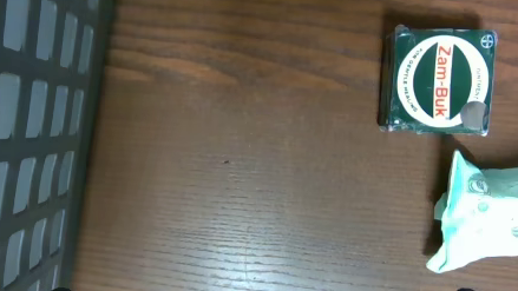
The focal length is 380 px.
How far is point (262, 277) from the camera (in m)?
0.277
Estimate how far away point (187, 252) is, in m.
0.279
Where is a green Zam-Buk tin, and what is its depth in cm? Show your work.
Position in the image: (438, 65)
Opposite edges: (435, 132), (440, 29)
Size in pixels = sqrt((440 - 435)**2 + (132 - 29)**2) = 103 px
Real size ~ 6.2 cm
Depth = focal length * real size / size in pixels = 380 * 6.2 / 103 = 22.9 cm
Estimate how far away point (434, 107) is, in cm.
23.4
